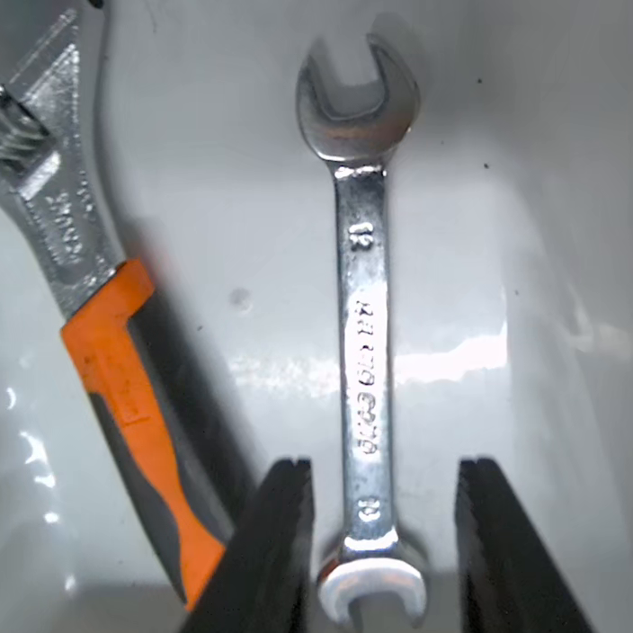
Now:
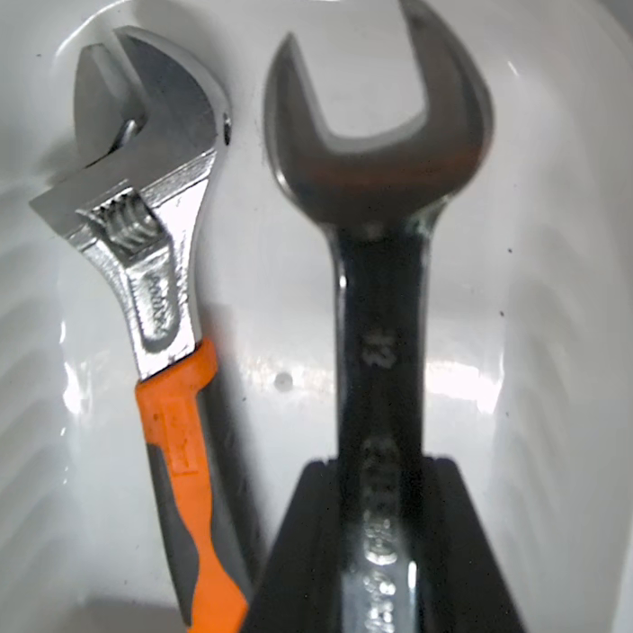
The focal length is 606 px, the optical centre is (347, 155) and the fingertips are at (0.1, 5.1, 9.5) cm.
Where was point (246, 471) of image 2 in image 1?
[217, 410]
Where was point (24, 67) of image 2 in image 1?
out of view
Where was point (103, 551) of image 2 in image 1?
[87, 529]
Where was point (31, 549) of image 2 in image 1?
out of view
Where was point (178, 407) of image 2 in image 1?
[110, 342]
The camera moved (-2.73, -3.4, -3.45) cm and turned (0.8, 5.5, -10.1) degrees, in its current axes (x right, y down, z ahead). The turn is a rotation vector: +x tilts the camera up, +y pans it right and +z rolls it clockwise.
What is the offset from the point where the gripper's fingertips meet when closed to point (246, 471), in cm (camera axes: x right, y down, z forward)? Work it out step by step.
Match in image 1: (217, 410)
Lens distortion: small
With the camera's turn undone = (217, 410) rotated by (-0.8, -5.5, 10.1) degrees = (108, 395)
Parallax in x = 108 - 246 = -138 px
Pixels from centre = 108 - 347 = -239 px
Depth = (focal length * move right - pixels from centre * move ahead) / parallax = (606 * (-2.73) - (-239) * (-3.45)) / (-138) = (-1654.38 - 824.55) / (-138) = -2478.93 / (-138) = 18.0 cm
Right of the camera: about -3.0 cm
Down from the camera: about 8.8 cm
Offset = (right, down, depth) - fingertips = (-3.0, 8.8, 18.0) - (0.1, 5.1, 9.5) = (-3.1, 3.7, 8.5) cm
Would closing now pinch that exact spot? no
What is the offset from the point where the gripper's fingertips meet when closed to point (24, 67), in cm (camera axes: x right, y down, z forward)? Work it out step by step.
Match in image 1: out of view, so can't triangulate
Depth: about 15.8 cm
Right of the camera: about -8.4 cm
Down from the camera: about -2.1 cm
Offset = (right, down, depth) - fingertips = (-8.4, -2.1, 15.8) - (0.1, 5.1, 9.5) = (-8.5, -7.2, 6.3) cm
Would closing now pinch that exact spot? no
